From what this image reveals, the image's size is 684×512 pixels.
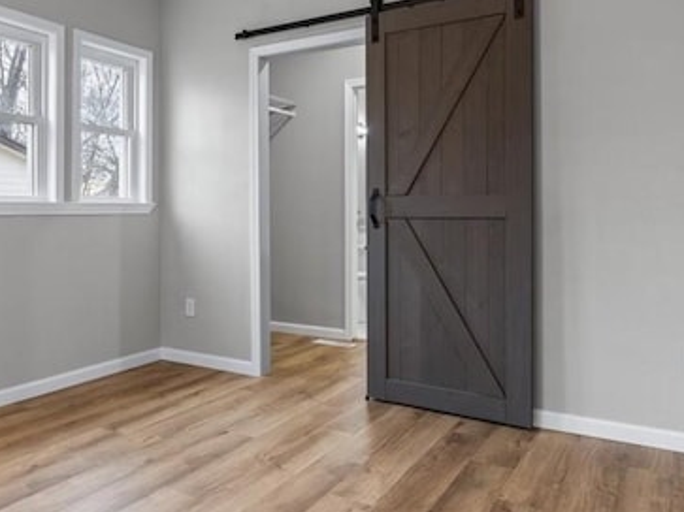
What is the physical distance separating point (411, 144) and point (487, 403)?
1433 millimetres

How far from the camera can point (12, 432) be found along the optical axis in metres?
2.97

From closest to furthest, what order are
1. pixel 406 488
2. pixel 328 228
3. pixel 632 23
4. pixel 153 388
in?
1. pixel 406 488
2. pixel 632 23
3. pixel 153 388
4. pixel 328 228

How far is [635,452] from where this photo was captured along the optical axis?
313 centimetres

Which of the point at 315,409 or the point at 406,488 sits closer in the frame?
the point at 406,488

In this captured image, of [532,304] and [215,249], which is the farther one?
[215,249]

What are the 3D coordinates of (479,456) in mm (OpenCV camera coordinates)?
(590, 883, 2987)

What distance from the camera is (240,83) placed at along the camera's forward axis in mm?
4165

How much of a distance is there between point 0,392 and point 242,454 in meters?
1.54

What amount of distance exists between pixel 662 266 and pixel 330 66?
3.14 meters

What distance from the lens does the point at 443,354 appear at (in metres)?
3.55

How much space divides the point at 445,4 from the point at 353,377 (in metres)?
2.38

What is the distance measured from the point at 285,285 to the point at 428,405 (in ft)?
7.57

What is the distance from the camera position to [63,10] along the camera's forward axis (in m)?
3.60

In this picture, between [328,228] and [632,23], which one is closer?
[632,23]

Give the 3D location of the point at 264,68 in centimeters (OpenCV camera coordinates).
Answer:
(-53, -129, 417)

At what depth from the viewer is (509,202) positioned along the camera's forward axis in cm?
334

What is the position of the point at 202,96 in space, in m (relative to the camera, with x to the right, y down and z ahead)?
(-1.00, -1.14, 4.32)

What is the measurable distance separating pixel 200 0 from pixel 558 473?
361cm

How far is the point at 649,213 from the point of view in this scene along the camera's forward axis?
3151 mm

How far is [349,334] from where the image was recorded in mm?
5391

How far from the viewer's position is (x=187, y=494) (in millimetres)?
2438

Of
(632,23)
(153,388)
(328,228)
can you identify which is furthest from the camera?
(328,228)
